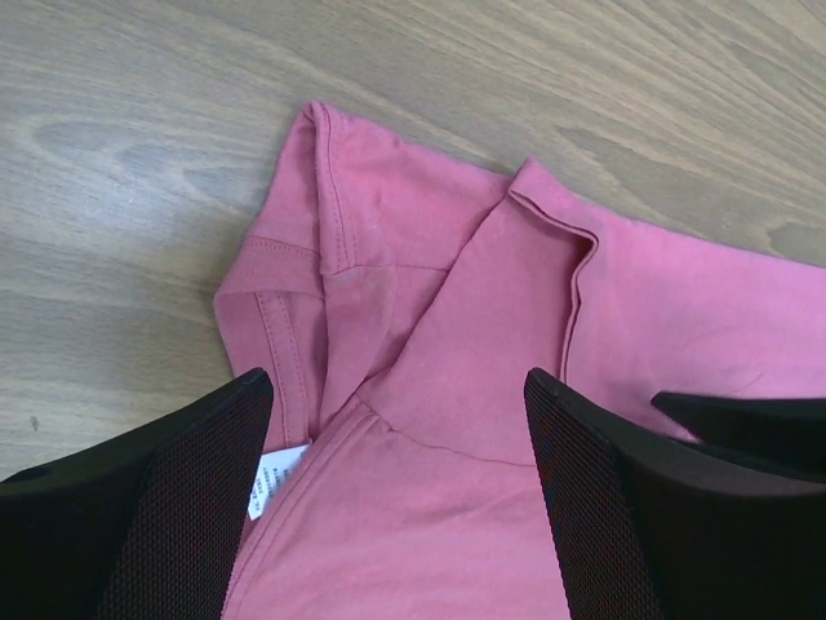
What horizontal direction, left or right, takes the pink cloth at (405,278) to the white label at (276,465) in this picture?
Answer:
Left.
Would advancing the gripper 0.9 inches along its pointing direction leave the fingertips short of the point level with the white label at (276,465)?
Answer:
Nope.
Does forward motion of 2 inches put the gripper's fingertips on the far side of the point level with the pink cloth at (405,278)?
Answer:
Nope.
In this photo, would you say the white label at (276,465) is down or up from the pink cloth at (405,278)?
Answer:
Down.
